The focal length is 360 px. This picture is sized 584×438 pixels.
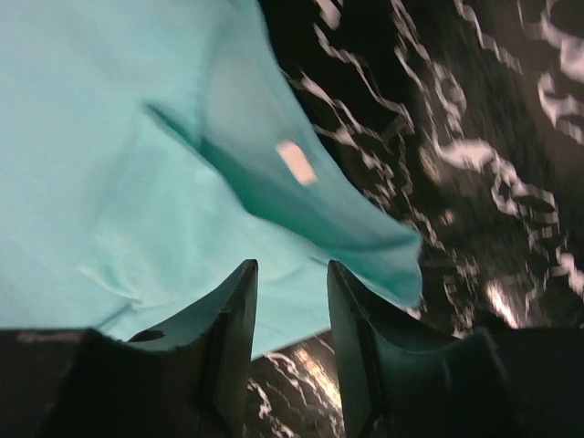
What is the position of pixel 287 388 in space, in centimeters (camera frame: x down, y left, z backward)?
(15.5, 0.7, -33.3)

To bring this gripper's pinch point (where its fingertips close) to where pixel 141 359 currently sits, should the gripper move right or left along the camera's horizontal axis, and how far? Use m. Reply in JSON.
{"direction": "left", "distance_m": 0.017}

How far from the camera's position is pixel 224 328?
83 mm

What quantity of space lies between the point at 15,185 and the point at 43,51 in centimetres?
11.4

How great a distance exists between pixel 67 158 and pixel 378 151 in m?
0.219

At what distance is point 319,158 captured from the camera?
221 millimetres

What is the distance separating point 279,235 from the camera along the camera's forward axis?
0.229 m

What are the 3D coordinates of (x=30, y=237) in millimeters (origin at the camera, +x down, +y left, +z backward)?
(13, 227, -302)

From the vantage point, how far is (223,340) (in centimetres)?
8.1

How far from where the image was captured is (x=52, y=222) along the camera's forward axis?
0.289 metres

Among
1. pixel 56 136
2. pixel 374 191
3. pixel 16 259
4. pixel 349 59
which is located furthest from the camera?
pixel 16 259

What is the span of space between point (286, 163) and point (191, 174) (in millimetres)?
67

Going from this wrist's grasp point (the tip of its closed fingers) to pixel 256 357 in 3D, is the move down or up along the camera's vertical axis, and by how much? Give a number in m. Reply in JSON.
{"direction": "down", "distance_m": 0.101}

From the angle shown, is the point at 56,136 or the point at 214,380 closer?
the point at 214,380

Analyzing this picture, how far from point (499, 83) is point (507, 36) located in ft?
0.072

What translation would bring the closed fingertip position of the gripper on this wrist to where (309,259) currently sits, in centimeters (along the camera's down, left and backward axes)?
(0.4, -1.1, -8.1)

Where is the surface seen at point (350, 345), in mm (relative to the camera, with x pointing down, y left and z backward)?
(32, -14, -93)

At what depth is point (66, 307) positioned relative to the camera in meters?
0.337

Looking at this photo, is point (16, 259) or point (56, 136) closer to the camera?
point (56, 136)

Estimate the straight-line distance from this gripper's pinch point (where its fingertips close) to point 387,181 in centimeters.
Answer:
10.2

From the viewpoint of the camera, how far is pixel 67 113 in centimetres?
23.9

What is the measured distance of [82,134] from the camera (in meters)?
0.245

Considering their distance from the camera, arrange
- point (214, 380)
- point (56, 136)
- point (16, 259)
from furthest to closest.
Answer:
point (16, 259), point (56, 136), point (214, 380)

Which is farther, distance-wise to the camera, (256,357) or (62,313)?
(62,313)

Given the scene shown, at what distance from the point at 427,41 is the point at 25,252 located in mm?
354

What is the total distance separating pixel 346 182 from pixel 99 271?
226mm

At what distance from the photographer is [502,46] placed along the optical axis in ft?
0.577
